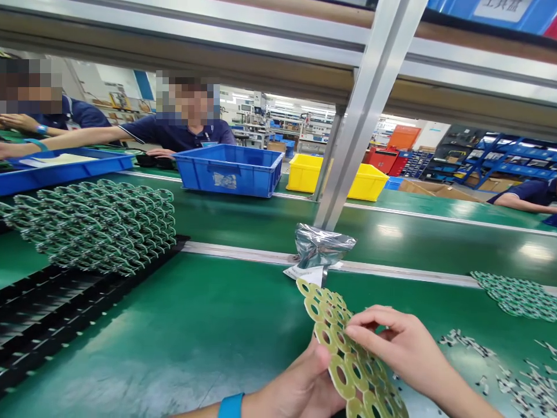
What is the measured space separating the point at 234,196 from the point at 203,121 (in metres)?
0.66

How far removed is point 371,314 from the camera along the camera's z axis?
192 mm

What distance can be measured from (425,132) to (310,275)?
593.6 centimetres

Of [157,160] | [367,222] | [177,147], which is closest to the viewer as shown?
[157,160]

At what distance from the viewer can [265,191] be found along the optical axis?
76.1 cm

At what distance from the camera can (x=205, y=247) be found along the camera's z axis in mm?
480

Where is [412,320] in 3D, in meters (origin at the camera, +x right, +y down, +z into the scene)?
(0.144, 0.160, 0.169)

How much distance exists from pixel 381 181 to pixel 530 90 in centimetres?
64.5

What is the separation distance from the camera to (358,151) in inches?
9.34

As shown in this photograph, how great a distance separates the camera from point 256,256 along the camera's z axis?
1.463 ft

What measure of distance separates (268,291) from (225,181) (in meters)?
0.56

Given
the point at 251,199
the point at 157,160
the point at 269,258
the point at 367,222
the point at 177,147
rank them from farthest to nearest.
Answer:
the point at 367,222
the point at 177,147
the point at 157,160
the point at 251,199
the point at 269,258

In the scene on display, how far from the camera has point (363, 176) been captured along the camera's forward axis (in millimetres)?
756

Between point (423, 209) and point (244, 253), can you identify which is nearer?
point (244, 253)

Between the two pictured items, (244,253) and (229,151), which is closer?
(244,253)

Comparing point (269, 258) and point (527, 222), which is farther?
point (527, 222)

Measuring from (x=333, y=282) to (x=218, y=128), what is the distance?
1.22m

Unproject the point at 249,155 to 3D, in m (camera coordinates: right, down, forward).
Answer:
(-0.157, -0.410, 1.122)

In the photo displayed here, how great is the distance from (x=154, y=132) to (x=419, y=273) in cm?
144.0

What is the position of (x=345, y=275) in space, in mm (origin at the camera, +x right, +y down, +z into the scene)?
(153, 199, 385)

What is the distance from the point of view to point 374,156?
14.078ft

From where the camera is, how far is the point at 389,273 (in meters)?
0.40

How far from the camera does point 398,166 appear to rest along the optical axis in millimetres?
4605
